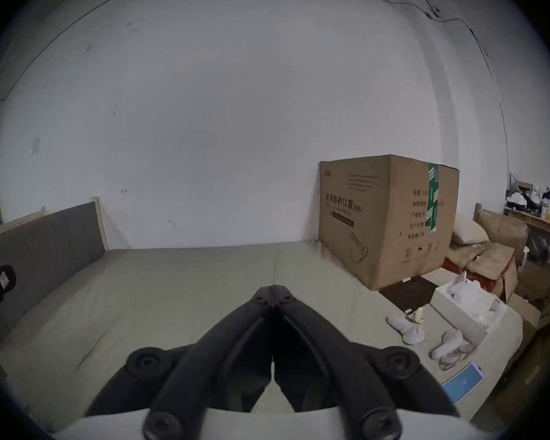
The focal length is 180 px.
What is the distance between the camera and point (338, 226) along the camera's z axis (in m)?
0.903

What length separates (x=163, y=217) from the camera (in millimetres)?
993

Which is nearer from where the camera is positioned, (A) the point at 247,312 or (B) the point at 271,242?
(A) the point at 247,312

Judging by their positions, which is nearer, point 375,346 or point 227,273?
point 375,346

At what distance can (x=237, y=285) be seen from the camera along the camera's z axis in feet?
2.227

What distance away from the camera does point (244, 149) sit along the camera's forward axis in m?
0.985

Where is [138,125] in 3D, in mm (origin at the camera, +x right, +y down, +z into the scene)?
(-858, -590, 815)

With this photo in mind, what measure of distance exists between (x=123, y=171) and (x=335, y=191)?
131.1 cm

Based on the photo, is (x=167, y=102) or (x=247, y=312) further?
(x=167, y=102)

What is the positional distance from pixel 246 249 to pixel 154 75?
1.293 meters

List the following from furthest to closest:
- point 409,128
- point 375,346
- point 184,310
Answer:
point 409,128
point 184,310
point 375,346

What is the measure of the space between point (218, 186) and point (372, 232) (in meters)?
0.839

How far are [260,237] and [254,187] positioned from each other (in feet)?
1.048

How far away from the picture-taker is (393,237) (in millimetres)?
561

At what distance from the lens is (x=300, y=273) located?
0.766 m

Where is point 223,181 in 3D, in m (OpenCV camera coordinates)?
(-0.303, -0.225, 1.010)

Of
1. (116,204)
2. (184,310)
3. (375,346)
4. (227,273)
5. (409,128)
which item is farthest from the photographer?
(409,128)

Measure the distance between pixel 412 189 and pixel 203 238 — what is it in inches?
43.63

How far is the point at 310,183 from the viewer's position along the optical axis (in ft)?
3.620

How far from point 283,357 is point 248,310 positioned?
36 mm

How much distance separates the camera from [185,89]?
819 millimetres

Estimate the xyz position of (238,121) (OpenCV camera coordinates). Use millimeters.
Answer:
(-213, -574, 935)

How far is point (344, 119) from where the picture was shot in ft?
3.367
